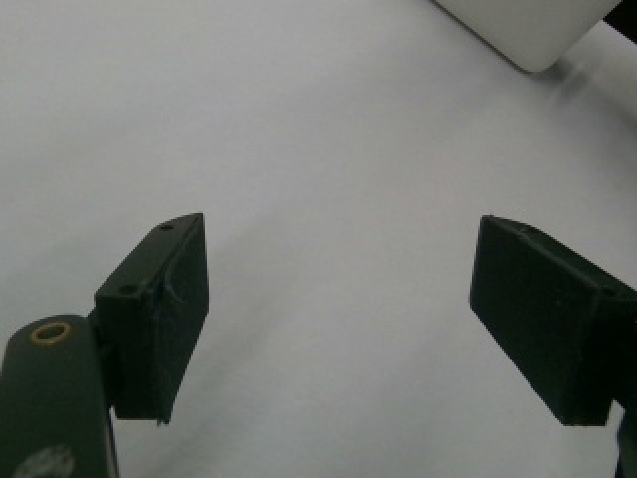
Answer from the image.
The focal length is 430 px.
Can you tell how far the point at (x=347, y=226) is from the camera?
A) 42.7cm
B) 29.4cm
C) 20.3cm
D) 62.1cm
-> C
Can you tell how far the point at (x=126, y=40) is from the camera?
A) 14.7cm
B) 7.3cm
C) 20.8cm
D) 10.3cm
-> C
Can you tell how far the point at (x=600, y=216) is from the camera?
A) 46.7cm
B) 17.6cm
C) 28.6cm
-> C
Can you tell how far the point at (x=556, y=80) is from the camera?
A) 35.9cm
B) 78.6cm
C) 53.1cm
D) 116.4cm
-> A
